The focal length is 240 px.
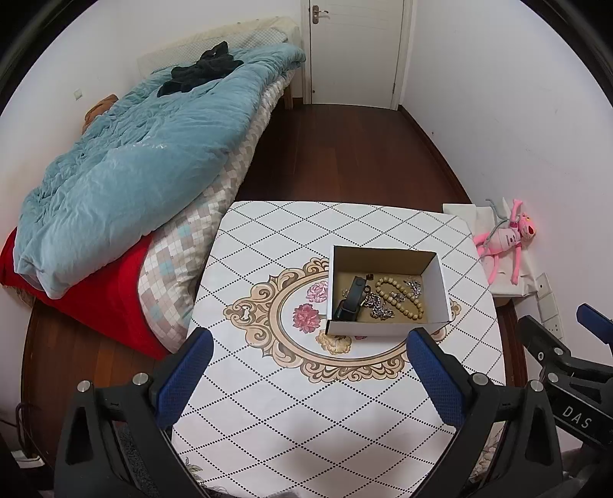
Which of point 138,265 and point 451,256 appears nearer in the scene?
point 138,265

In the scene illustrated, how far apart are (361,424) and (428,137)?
1837 millimetres

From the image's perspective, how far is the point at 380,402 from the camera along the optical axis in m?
0.285

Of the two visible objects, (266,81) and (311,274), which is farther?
(266,81)

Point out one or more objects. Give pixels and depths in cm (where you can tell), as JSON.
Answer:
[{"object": "open white cardboard box", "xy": [437, 283], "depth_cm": 33.1}, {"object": "blue quilt", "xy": [127, 164], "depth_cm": 34.7}, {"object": "tan bead bracelet", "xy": [402, 299]}, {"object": "door", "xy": [356, 50]}, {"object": "patterned tablecloth", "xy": [306, 402], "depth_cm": 29.0}, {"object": "black wristband", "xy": [351, 301], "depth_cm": 32.3}]

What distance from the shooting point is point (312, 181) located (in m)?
1.223

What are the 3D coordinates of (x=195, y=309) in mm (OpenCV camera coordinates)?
(-193, 85, 368)

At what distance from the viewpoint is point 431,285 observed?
349mm

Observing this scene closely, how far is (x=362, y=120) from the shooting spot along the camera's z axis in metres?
1.689

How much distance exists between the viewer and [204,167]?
45.8cm

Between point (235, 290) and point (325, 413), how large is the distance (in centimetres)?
24.6

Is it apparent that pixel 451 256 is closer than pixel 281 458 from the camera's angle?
No

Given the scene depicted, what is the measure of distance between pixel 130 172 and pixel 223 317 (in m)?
0.341

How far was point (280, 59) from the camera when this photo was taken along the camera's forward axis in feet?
3.392

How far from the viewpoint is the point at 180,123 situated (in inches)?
17.45

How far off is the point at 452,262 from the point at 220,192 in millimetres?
547

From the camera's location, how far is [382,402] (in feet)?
0.934

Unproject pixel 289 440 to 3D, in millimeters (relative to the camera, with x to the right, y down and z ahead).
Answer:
(-27, 252, 258)
